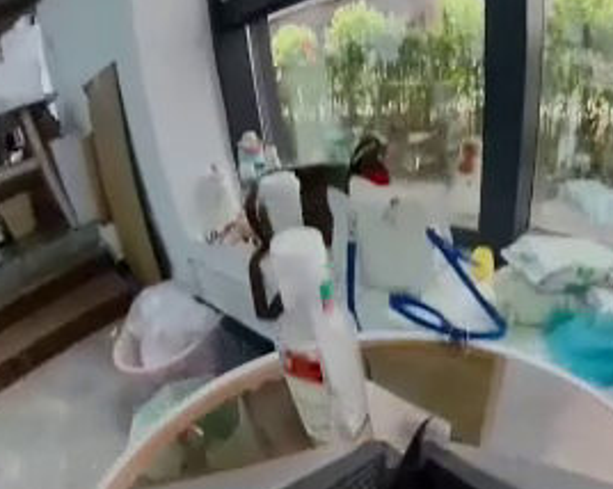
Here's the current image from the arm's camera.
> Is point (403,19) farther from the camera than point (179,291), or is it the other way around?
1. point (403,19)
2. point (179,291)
2.
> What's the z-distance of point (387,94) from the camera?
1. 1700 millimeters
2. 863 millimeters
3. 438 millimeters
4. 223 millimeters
2.
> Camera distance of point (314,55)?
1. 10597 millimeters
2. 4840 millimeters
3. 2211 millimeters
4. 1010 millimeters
4.
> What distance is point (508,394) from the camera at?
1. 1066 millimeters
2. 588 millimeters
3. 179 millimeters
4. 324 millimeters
4.
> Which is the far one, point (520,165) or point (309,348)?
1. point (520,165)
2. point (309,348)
1.
